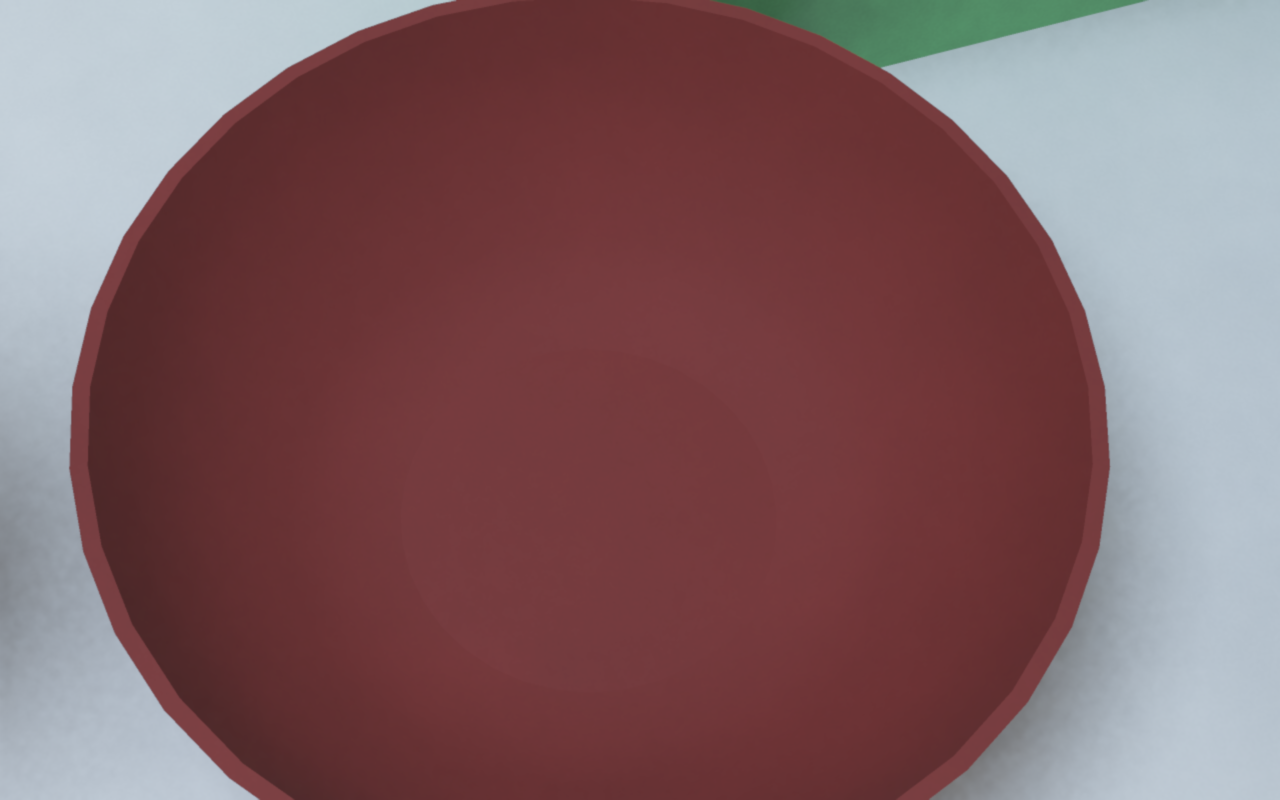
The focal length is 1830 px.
At what distance from the camera does point (676, 522) appear, in millimetres? Tell me briefly.
Answer: Along the camera's viewing axis, point (676, 522) is 362 millimetres out.
For this image, determine the depth of the bowl near (589, 420). [millimetres] Tell me briefly.
Answer: The depth of the bowl near (589, 420) is 371 millimetres.
how about point (862, 681), is it farther than 200 millimetres from the camera
Answer: yes
